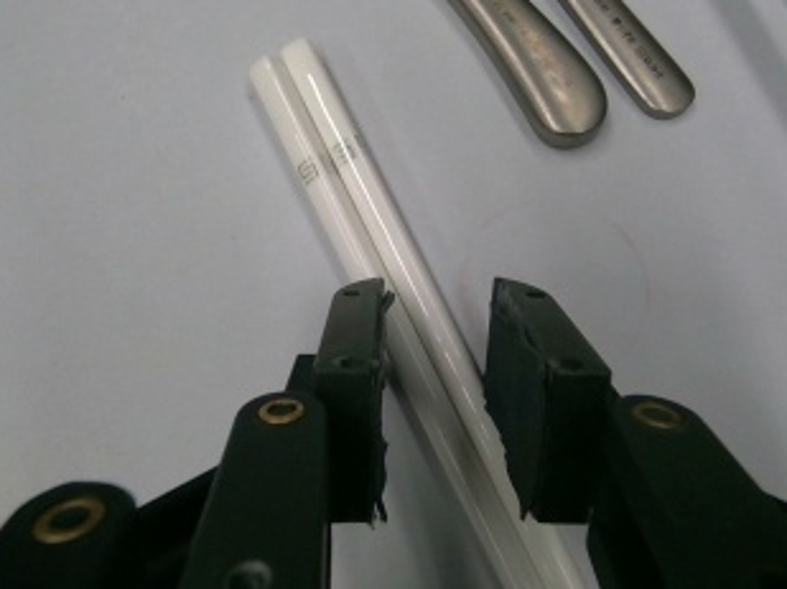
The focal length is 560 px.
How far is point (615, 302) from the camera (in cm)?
11.3
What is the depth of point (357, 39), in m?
0.135
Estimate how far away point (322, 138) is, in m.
0.126
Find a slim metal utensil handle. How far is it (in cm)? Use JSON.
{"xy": [551, 82], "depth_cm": 12.4}
